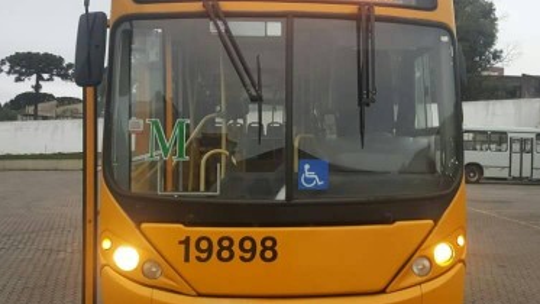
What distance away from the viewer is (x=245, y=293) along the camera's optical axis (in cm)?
460

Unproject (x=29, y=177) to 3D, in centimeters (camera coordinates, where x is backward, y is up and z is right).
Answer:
(-3527, -116, -1106)

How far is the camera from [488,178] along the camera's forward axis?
110ft

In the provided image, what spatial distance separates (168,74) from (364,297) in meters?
1.87

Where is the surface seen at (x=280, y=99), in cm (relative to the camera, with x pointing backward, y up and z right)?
(-473, 33, 6)

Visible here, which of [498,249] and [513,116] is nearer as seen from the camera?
[498,249]

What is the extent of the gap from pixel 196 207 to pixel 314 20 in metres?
1.42

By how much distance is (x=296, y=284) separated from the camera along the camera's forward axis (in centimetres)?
460

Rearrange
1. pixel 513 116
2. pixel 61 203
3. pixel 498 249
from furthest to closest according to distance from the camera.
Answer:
pixel 513 116 → pixel 61 203 → pixel 498 249

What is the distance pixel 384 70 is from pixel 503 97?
49.9 meters

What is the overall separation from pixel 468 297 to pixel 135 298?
14.5 ft

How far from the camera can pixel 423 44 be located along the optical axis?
5.02 metres

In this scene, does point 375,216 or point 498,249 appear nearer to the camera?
point 375,216

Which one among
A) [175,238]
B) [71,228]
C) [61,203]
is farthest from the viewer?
[61,203]

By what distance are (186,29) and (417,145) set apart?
1.68m

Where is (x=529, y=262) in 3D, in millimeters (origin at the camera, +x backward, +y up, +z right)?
(-10429, -1544, 3614)

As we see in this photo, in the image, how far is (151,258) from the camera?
4.63 meters

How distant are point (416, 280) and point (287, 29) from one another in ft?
5.84

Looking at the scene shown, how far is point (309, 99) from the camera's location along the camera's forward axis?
4.73m

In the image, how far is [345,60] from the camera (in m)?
4.83

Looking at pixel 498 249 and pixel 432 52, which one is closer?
pixel 432 52

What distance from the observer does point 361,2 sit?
16.2 feet

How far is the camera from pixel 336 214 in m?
4.63
